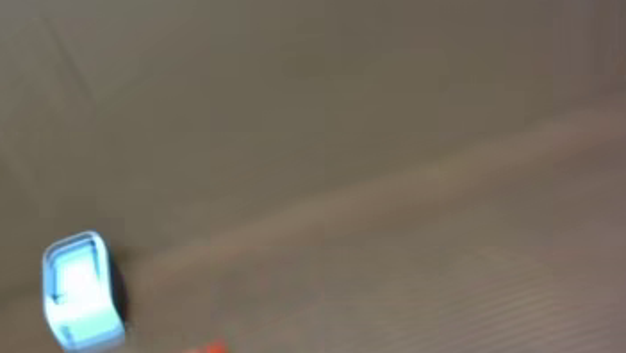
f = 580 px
From where the picture was taken, the spot at pixel (569, 266) is about 609 millimetres away.
Along the camera's viewing axis, the spot at pixel (382, 282) is 655 millimetres out.
The camera is separated from the spot at pixel (202, 56) by 703 millimetres.
The scene depth at the spot at pixel (617, 193) is 678 millimetres.
In terms of distance to the camera, between the spot at pixel (86, 298) and the spot at pixel (118, 229) the larger belongs to the spot at pixel (118, 229).
In the real scene, the spot at pixel (86, 298) and the spot at pixel (202, 56) are separated by 331 millimetres, point to point.
The spot at pixel (559, 24) lies at roughly 770 millimetres from the camera.
